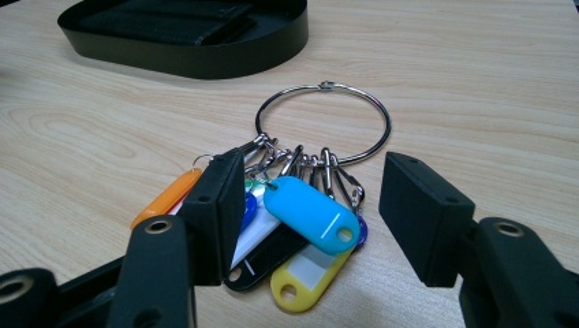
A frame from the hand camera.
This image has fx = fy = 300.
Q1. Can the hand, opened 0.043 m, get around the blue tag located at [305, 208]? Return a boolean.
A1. True

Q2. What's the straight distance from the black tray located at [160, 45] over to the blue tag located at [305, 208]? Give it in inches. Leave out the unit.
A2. 8.1

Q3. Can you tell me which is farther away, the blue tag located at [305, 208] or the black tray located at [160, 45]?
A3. black tray

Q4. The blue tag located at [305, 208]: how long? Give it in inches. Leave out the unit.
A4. 1.8

